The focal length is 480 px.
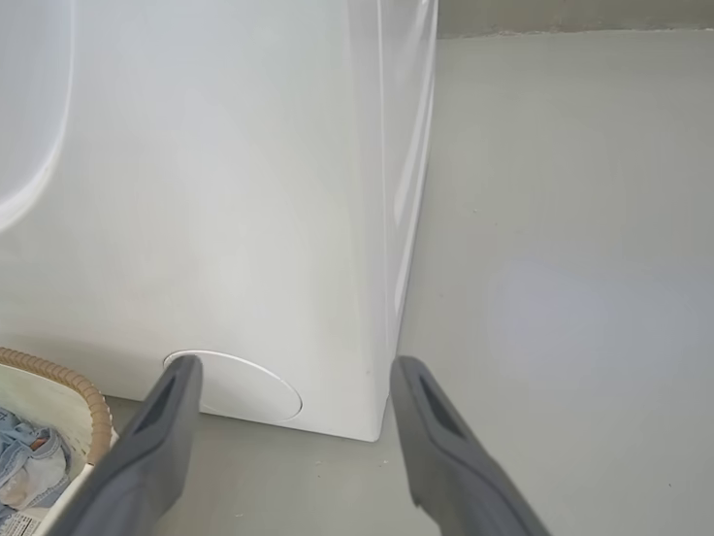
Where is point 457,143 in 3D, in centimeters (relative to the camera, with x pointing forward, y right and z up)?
(63.9, 12.5, 15.6)

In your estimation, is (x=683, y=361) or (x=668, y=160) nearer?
(x=683, y=361)

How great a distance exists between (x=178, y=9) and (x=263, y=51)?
0.028 meters

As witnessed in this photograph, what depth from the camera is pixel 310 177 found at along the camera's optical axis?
0.582ft

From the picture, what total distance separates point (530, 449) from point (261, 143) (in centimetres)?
30.7

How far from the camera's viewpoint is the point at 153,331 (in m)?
0.281

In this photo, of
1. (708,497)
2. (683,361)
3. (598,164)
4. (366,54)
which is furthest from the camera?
(598,164)

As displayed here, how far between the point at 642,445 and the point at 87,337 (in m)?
0.399

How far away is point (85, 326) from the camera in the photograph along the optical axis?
293 mm

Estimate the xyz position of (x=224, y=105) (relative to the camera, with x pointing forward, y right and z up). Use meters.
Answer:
(0.160, -0.045, 0.055)

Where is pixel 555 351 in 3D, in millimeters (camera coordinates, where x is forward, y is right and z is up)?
(421, 163, -71)

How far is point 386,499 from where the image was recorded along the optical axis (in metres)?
0.340

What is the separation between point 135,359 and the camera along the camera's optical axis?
1.032 feet

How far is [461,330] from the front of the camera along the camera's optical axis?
1.441 ft

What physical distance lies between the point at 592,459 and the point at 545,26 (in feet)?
2.278

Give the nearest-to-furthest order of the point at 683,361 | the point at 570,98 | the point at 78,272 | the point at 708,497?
the point at 78,272 → the point at 708,497 → the point at 683,361 → the point at 570,98

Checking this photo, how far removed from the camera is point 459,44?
2.743 feet

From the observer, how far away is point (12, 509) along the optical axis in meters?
0.335

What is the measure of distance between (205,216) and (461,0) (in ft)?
2.460

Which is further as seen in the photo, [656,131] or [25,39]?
[656,131]

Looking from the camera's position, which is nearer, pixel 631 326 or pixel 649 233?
pixel 631 326

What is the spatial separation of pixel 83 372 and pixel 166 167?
250 millimetres

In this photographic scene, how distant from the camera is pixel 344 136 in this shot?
163 mm
